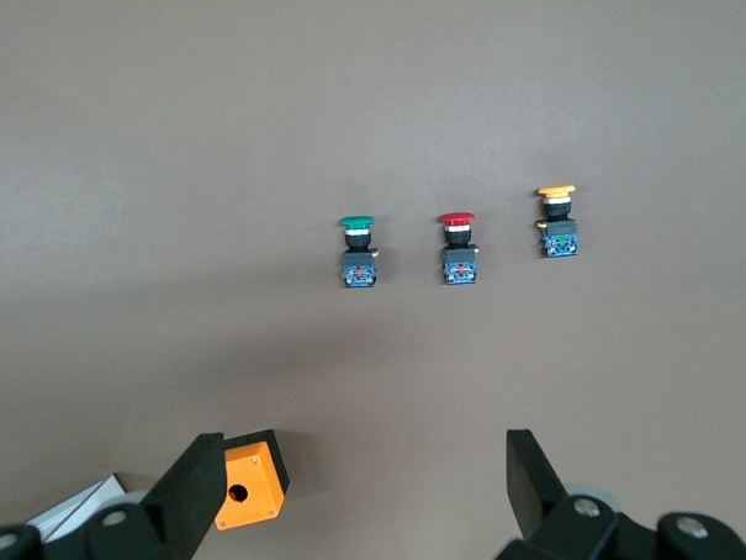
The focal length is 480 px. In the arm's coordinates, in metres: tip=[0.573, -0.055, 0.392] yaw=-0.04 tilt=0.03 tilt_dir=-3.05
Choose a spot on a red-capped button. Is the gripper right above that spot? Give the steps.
Red-capped button: at (450, 220)
Where the gripper would land: (395, 276)
Offset right in the picture ~ 0.060 m
Offset up in the picture ~ 0.065 m
Picture right, in the arm's axes = (cos(yaw), sin(yaw)) = (cos(-0.04), sin(-0.04)) = (0.999, -0.040)
Picture up, in the arm's axes = (-sin(yaw), cos(yaw)) = (0.040, 0.999)
Move = offset right * picture right + offset up * picture up = 0.060 * (0.999, -0.040) + 0.065 * (0.040, 0.999) = (0.063, 0.063) m
Goal = tip + move = (0.573, -0.055) + (0.063, 0.063) = (0.636, 0.008) m
Distance to move = sqrt(0.063**2 + 0.063**2) = 0.089 m
Lined up (within 0.02 m)? 0.089 >= 0.02, so no
